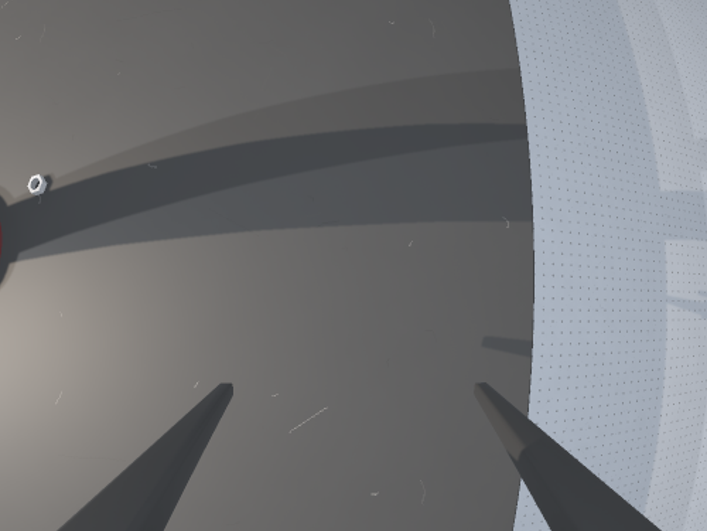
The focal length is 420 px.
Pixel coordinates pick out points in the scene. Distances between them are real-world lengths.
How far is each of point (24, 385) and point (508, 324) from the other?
34.6 cm

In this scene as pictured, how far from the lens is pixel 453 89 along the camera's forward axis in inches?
11.21

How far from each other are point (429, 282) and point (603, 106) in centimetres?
114.2

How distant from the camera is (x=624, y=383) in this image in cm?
95.1

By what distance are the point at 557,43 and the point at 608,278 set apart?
71.1 cm

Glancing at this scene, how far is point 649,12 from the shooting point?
1.13 metres

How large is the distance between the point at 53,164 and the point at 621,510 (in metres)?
0.36

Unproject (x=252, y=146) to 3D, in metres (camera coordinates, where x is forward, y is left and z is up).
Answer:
(0.267, 0.067, 0.078)

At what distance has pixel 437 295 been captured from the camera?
266 millimetres

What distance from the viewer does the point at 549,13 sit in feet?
3.50

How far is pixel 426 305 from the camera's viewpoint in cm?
26.5

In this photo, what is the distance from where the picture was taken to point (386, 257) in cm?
26.6

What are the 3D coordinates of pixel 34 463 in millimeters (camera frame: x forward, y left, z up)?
(226, 235, -147)

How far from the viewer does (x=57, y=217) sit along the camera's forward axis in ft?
0.81
